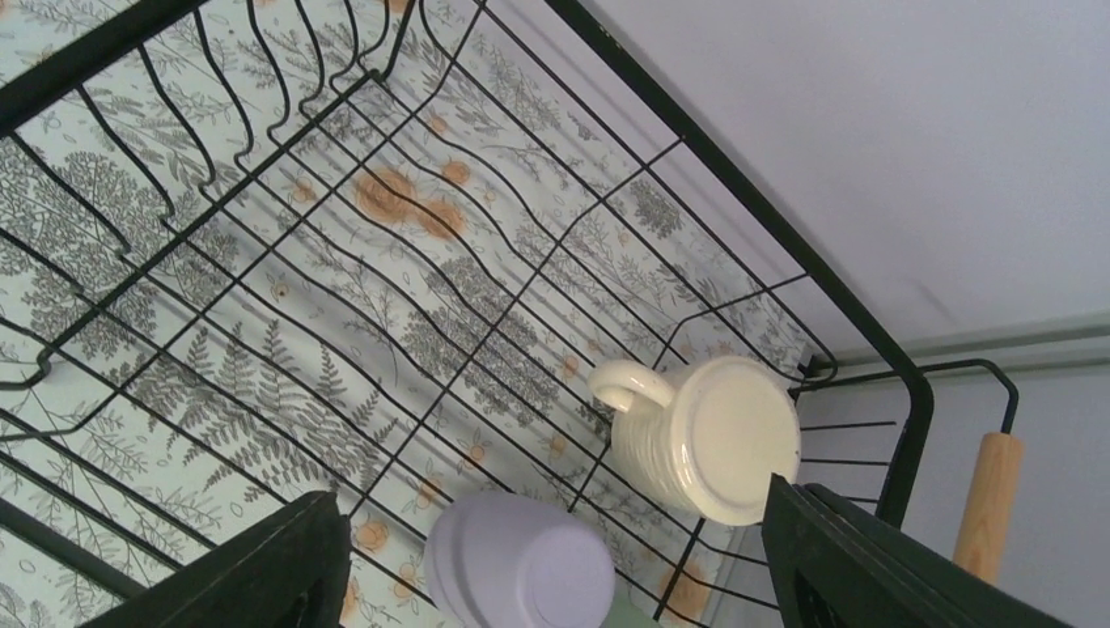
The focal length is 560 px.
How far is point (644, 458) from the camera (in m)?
0.35
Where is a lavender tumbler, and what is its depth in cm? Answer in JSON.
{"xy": [521, 575], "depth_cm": 24.6}
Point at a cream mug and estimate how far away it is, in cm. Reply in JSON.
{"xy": [707, 435], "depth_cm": 33.0}
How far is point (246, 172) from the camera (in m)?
0.35
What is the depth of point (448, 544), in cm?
30.2
